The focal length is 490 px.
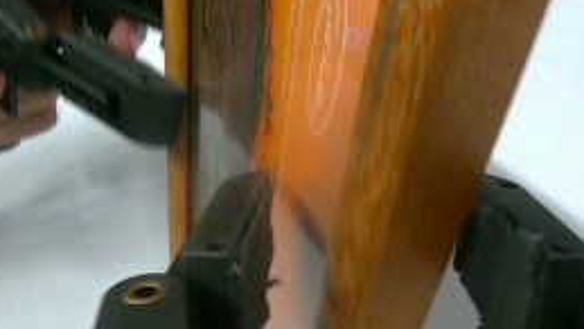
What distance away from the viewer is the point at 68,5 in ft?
0.68

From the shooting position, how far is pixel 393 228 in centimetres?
7.2

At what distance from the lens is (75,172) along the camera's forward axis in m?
0.33

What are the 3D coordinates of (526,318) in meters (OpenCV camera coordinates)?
(0.036, 0.024, 0.072)

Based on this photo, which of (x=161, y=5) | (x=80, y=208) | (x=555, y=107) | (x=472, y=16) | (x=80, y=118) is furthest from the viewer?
(x=80, y=118)

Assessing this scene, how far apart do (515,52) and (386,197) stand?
27 millimetres

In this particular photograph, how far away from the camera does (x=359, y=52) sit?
76 mm

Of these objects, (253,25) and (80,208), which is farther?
(80,208)

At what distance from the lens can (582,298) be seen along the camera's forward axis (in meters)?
0.07

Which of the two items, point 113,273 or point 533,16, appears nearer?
point 533,16

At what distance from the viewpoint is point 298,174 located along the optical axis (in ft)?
0.31

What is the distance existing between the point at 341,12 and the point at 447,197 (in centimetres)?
3.4

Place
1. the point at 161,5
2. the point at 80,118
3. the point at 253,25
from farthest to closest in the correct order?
the point at 80,118 → the point at 161,5 → the point at 253,25

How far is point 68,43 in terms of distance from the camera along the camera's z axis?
0.14 m

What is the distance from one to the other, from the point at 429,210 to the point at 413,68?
23 mm

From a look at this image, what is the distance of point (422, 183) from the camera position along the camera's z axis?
2.80 inches

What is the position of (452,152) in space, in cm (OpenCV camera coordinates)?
(2.4, -0.2, 7.1)

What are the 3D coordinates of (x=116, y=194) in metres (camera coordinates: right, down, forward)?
(-0.105, 0.019, 0.299)

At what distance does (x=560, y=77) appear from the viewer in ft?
0.83

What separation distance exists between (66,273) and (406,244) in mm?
238

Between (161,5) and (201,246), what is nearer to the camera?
(201,246)

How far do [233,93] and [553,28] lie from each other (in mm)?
244
